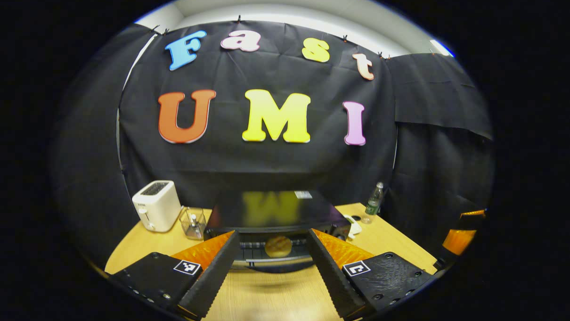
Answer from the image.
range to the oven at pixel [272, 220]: 27.8 cm
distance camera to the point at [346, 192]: 81.6 cm
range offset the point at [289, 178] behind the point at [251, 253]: 42.5 cm
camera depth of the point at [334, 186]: 79.0 cm
